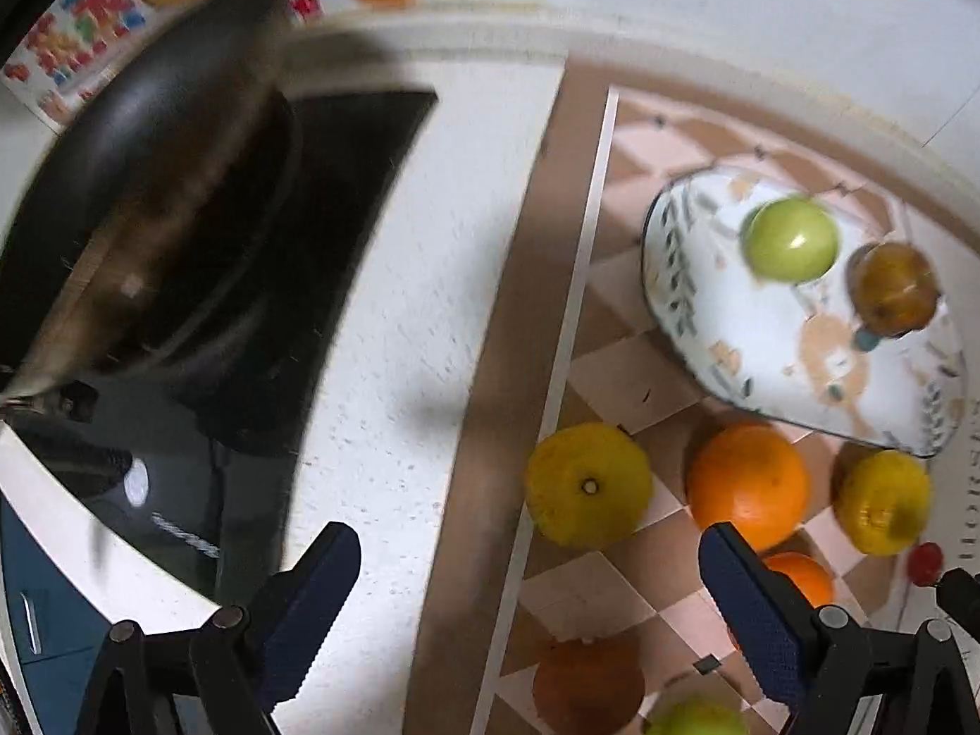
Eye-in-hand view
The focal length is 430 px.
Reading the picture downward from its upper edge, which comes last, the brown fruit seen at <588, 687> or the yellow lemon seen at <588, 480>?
the brown fruit

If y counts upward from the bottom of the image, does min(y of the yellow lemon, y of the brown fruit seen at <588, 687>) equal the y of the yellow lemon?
no

